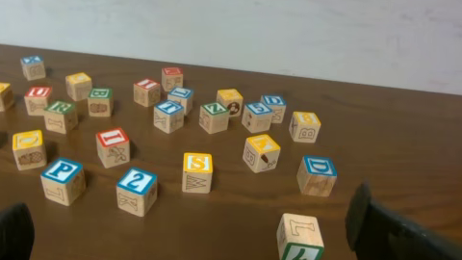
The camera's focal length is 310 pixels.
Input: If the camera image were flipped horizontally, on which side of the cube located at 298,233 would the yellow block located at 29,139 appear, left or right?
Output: Right.
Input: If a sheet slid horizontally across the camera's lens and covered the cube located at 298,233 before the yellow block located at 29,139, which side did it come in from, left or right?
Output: Right.
